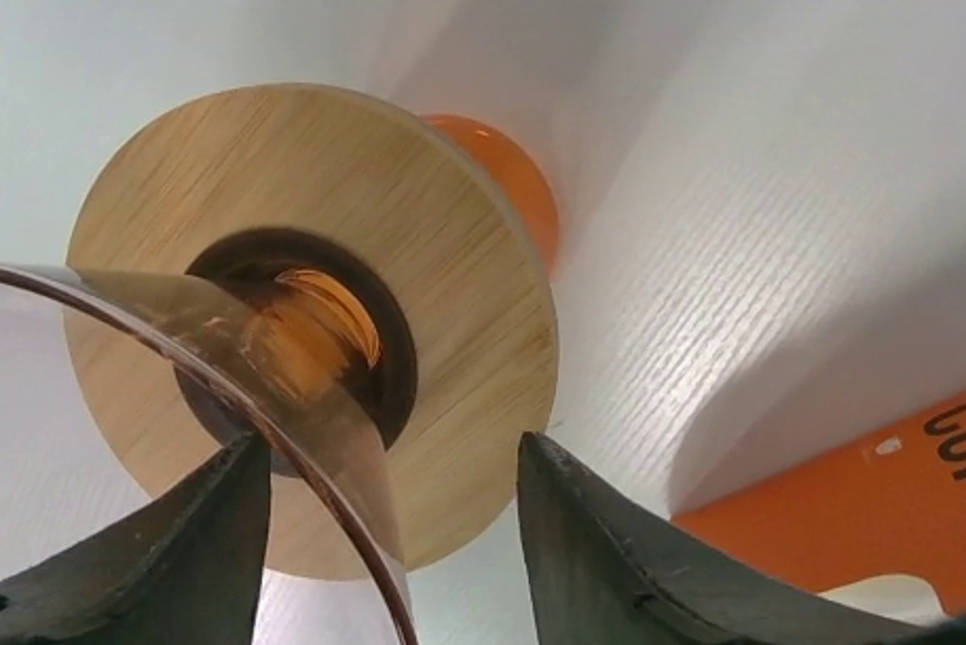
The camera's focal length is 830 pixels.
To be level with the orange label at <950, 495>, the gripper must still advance 32mm.
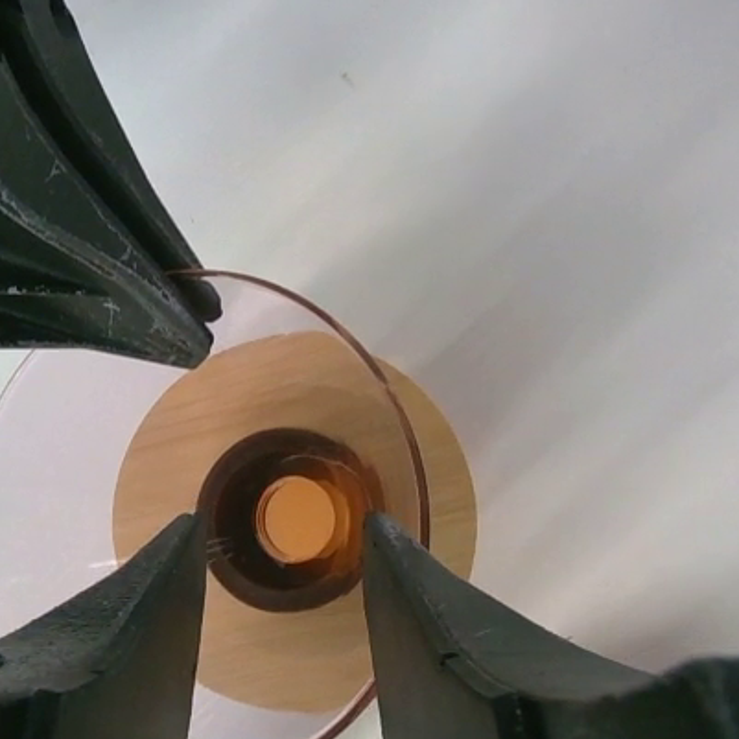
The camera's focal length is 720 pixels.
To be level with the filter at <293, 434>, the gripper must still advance 68mm.
